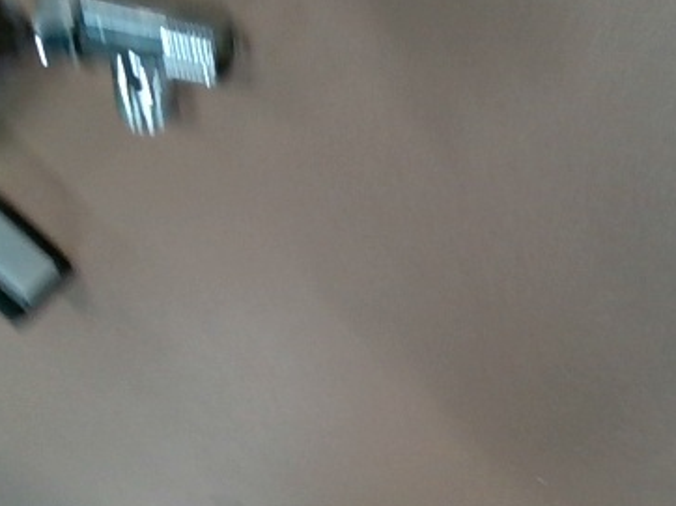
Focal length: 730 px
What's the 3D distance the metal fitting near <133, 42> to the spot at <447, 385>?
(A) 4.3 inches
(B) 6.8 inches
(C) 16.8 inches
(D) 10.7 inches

B

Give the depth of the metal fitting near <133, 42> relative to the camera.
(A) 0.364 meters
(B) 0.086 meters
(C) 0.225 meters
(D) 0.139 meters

C

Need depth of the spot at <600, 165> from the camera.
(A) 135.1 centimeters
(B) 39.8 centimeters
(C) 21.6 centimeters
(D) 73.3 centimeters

C

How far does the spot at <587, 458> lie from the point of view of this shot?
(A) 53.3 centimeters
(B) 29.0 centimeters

B

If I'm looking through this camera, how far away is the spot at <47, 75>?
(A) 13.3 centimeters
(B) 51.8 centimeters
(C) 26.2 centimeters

C

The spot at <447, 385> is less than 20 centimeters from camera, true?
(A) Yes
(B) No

B

